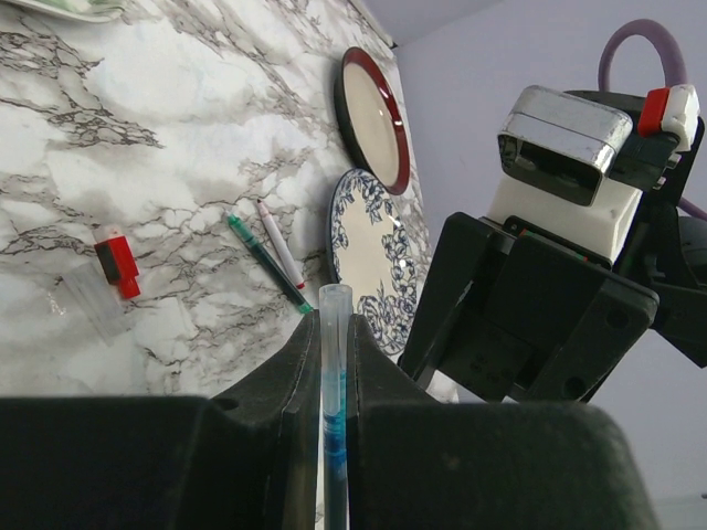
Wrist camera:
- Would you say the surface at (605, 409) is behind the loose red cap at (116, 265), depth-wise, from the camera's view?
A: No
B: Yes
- B
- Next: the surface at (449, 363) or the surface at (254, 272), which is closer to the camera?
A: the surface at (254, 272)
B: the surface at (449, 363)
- B
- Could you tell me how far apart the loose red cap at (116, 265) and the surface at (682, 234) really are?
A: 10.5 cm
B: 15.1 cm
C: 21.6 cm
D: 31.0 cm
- D
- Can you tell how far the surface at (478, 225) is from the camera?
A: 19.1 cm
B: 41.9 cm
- A
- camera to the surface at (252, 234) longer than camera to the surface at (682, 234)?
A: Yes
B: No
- A
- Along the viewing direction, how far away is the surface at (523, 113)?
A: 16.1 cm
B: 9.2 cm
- A
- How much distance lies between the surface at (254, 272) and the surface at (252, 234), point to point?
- 3.0 cm.
